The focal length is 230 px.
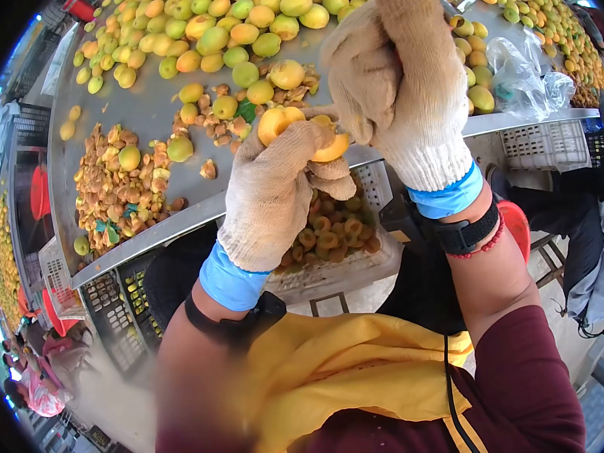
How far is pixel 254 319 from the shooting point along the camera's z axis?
0.789 ft

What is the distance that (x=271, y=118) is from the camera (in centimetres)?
16.7

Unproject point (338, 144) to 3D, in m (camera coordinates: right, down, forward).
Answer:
(0.029, -0.067, 0.180)

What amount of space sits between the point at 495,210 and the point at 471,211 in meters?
0.04

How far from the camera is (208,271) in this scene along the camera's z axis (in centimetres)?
18.9

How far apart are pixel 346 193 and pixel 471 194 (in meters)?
0.10

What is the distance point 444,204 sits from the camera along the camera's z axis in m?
0.14

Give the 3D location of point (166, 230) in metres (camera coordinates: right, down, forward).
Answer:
(-0.185, 0.005, 0.279)

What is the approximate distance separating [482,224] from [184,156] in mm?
368

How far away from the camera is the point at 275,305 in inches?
10.11

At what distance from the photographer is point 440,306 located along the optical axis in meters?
0.26

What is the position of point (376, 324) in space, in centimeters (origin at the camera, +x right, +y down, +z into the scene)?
(10.4, 14.0, 29.8)

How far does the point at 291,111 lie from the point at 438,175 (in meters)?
0.12

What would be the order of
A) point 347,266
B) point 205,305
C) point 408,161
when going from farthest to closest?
point 347,266 > point 205,305 > point 408,161

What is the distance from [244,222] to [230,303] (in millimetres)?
82

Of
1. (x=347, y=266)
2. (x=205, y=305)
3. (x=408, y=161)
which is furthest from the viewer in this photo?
(x=347, y=266)

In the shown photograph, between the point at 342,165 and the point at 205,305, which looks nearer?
the point at 342,165

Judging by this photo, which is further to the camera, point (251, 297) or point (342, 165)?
point (251, 297)

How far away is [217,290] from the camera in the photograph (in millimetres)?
192

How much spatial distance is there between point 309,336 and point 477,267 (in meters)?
0.27

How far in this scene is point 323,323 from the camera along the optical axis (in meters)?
0.36

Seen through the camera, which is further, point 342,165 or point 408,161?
point 342,165

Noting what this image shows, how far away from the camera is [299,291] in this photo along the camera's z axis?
48.2 cm
